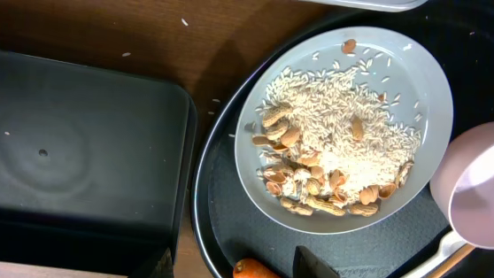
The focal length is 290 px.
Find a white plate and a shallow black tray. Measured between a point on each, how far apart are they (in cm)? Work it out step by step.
White plate: pixel (418, 80), depth ≈ 23.7 cm
Shallow black tray: pixel (72, 142), depth ≈ 26.0 cm
Difference across the image ≈ 30.5 cm
Depth difference = 26.0 - 23.7 = 2.3 cm
Total distance = √(difference across the image² + depth difference²) = √(30.5² + 2.3²) = 30.6 cm
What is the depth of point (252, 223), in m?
0.299
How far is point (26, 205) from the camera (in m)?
0.284
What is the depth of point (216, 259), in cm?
30.0
